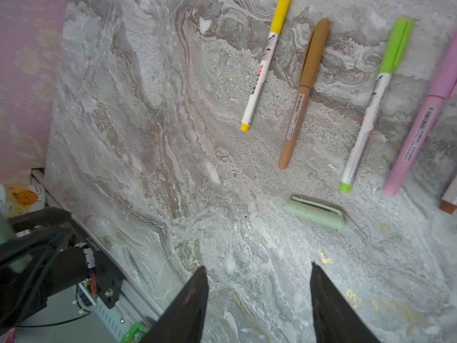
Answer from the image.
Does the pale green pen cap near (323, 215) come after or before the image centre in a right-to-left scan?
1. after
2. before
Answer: 2
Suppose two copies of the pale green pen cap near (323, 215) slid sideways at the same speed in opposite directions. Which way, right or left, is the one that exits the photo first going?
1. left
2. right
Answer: 2
